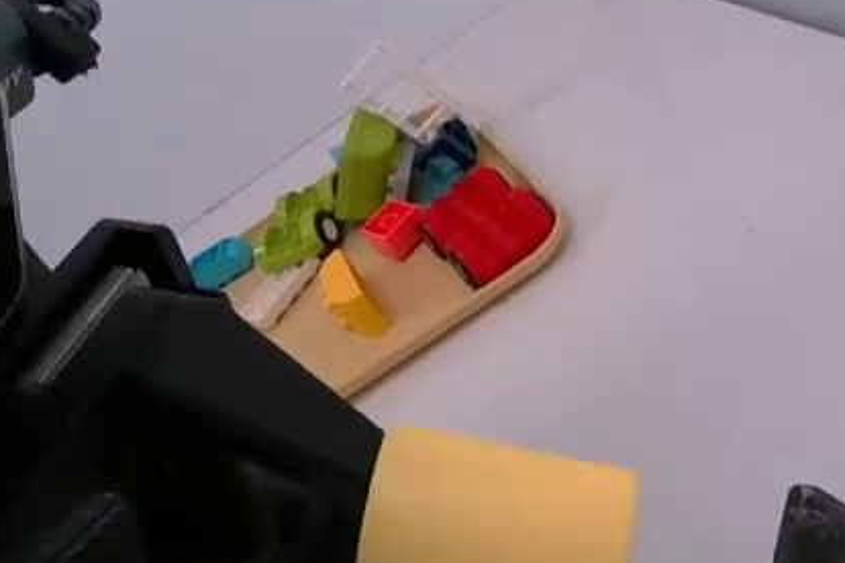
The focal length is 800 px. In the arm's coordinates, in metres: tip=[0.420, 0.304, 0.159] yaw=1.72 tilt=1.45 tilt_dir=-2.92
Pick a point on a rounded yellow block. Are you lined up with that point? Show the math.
Rounded yellow block: at (499, 549)
Spot straight below the gripper: (463, 544)
Error right in the image ≈ 0.004 m
Error up in the image ≈ -0.001 m
Image right, in the arm's axes = (cos(yaw), sin(yaw)) = (cos(1.72), sin(1.72)) = (-0.149, 0.989)
Image up, in the arm's axes = (-sin(yaw), cos(yaw)) = (-0.989, -0.149)
Move = error right × image right + error up × image up = 0.004 × (-0.149, 0.989) + (-0.001) × (-0.989, -0.149) = (0.000, 0.004) m
New position = tip + move = (0.420, 0.304) + (0.000, 0.004) = (0.420, 0.308) m
Distance to move = √(0.000² + 0.004²) = 0.004 m
Lined up (within 0.02 m)? 0.004 < 0.02, so yes
